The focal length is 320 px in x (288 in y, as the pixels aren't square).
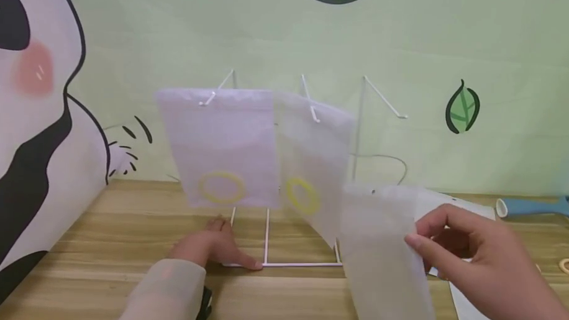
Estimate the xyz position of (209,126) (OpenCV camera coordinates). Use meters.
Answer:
(-0.107, -0.055, 0.465)

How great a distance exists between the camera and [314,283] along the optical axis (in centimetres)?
51.1

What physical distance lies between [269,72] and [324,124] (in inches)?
7.90

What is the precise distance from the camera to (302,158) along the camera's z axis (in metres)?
0.508

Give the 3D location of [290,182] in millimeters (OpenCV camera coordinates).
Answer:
(12, 42, 563)

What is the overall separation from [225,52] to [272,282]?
420 millimetres

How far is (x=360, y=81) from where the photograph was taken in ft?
1.837

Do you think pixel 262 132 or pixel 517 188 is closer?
pixel 262 132

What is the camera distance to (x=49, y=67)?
1.614 ft

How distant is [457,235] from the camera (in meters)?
0.281

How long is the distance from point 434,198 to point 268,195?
1.268 feet

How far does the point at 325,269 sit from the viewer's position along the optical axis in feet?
1.772

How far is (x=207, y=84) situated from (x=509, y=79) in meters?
0.537

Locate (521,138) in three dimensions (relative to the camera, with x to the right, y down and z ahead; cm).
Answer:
(46.7, -4.8, 60.2)

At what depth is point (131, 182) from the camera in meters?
0.718

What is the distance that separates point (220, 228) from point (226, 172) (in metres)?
0.121

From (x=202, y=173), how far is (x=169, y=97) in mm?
144

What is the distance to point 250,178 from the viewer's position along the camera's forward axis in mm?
522

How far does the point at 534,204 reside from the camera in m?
0.622
